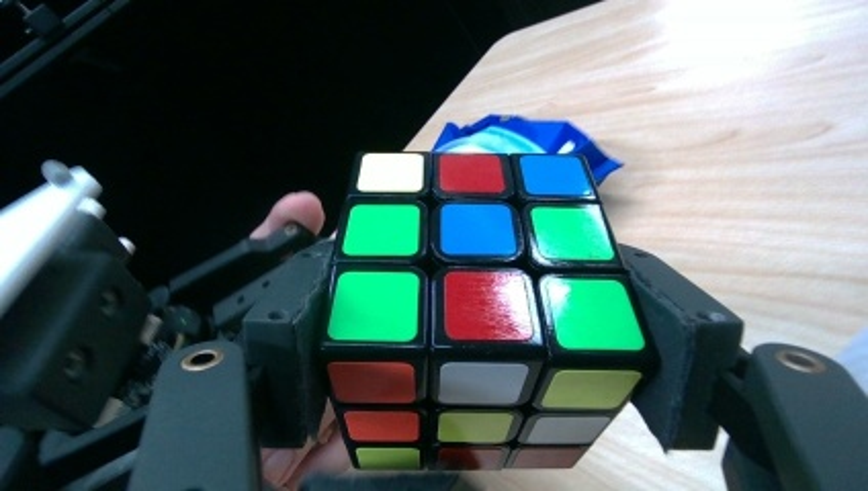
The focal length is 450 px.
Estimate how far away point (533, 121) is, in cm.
33.0
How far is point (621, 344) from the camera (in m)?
0.074
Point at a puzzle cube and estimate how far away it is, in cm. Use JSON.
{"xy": [486, 350], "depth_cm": 7.2}
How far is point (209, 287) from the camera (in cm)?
16.0
